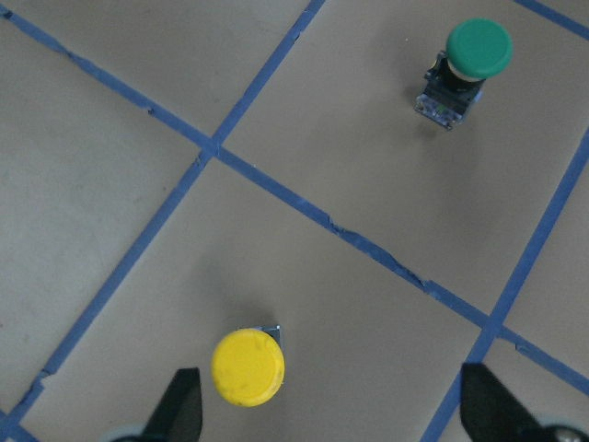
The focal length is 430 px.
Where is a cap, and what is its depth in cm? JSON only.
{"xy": [248, 358], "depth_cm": 21.9}
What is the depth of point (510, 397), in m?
0.120
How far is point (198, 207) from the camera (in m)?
0.317
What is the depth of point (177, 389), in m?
0.129
